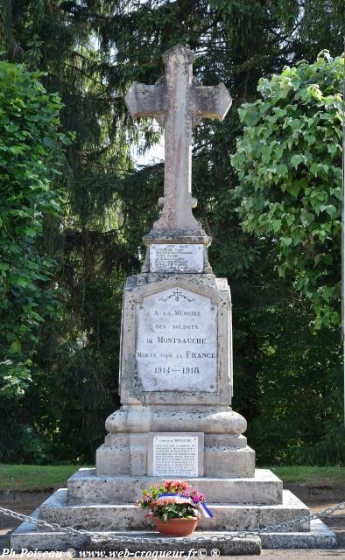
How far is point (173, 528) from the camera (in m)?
7.500
